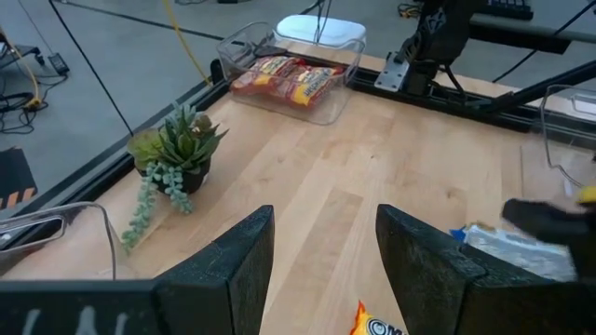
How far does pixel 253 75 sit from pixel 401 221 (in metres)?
0.555

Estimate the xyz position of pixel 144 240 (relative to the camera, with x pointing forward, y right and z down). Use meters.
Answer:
(0.387, -0.200, 0.091)

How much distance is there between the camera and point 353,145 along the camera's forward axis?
1.724ft

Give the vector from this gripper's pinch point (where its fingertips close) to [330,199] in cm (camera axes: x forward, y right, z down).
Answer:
(33.1, 3.3, 2.4)

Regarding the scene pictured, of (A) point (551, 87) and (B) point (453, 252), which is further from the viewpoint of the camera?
(A) point (551, 87)

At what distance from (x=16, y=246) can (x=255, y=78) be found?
1.432ft

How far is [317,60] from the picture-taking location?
2.328 feet

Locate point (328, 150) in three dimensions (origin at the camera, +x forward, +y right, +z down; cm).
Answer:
(51.6, 4.8, -3.4)

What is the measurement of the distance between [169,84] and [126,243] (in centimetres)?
221.4

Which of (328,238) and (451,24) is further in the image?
(451,24)

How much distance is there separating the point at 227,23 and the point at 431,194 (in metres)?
3.312

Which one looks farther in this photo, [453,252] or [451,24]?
[451,24]

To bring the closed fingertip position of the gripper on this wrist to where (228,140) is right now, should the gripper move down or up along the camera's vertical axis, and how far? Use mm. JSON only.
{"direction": "up", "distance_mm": 71}

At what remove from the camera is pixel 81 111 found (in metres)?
2.030

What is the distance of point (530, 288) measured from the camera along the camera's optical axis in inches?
1.72

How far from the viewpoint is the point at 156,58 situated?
2.613 metres

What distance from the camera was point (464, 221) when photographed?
41.4cm

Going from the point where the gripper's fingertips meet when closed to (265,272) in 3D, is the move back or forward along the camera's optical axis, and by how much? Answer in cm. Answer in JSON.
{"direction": "back", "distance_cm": 1.9}

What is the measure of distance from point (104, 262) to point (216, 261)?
0.378 m

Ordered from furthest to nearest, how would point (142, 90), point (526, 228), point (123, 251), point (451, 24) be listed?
point (142, 90) > point (451, 24) > point (123, 251) > point (526, 228)

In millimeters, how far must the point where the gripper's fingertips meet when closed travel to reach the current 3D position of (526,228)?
217

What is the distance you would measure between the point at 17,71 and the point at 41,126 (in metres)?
0.860

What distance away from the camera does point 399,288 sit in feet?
0.287

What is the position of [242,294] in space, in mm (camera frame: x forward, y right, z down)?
(67, -13, 28)

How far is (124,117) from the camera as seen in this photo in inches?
78.06

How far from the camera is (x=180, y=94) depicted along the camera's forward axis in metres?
2.210

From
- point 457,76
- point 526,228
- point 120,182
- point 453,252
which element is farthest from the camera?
point 457,76
